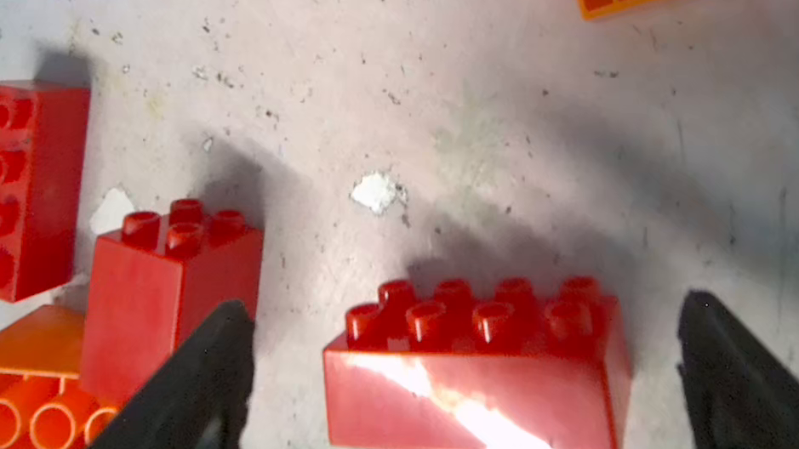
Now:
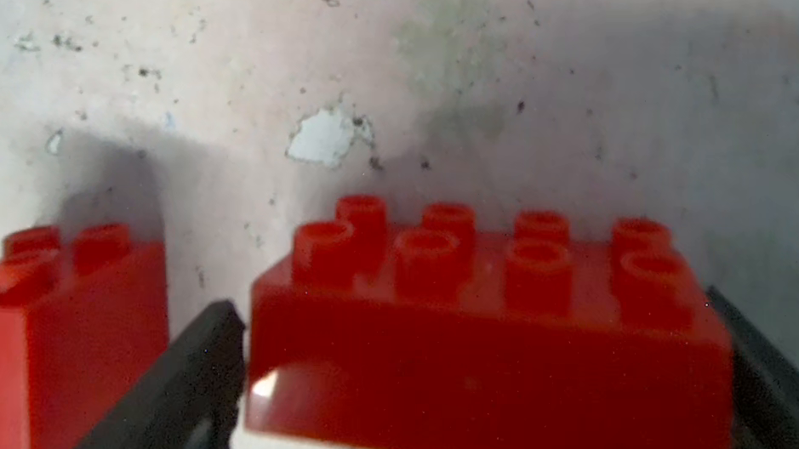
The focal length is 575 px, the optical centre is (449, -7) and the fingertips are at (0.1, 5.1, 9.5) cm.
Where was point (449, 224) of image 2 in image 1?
[447, 295]
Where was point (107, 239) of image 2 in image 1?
[230, 222]
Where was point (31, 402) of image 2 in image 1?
[179, 317]
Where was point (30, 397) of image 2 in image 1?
[178, 314]
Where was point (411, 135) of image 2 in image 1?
[431, 207]
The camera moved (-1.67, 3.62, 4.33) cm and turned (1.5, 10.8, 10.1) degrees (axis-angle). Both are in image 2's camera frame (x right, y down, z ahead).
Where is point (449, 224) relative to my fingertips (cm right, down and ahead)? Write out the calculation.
Same point in image 1: (447, 295)
Lens distortion: small, but non-square pixels can throw off triangulation
Depth ≈ 9.7 cm
Right of the camera ≈ 0.0 cm
Down from the camera ≈ 3.6 cm
Offset = (right, down, depth) - fingertips = (0.0, 3.6, 9.7) - (0.1, 5.1, 9.5) = (-0.1, -1.5, 0.2) cm
Between the fingers? maybe
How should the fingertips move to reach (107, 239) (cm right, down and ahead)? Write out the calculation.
Same point in image 1: (230, 222)
Lens distortion: small, but non-square pixels can throw off triangulation
Depth ≈ 10.9 cm
Right of the camera ≈ -6.5 cm
Down from the camera ≈ 4.4 cm
Offset = (right, down, depth) - fingertips = (-6.5, 4.4, 10.9) - (0.1, 5.1, 9.5) = (-6.6, -0.7, 1.4) cm
Between the fingers? no
